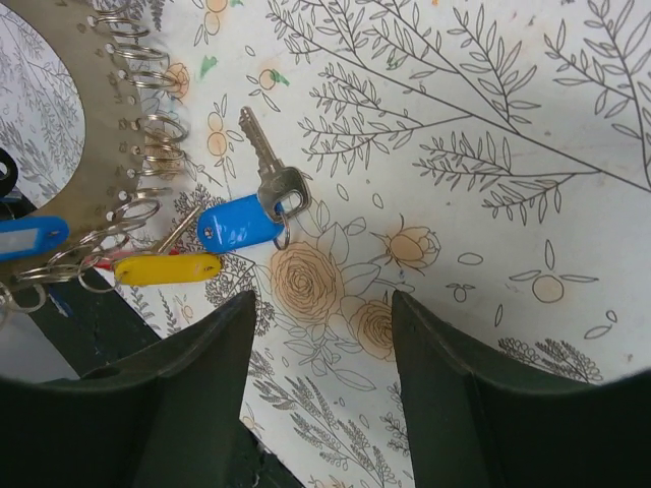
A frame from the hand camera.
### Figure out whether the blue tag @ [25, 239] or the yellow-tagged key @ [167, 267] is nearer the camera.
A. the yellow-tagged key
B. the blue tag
B.

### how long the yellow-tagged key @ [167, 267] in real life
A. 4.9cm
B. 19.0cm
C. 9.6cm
A.

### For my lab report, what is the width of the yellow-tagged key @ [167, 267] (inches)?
0.6in

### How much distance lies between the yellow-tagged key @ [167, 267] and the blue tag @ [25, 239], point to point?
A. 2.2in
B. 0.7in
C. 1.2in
A.

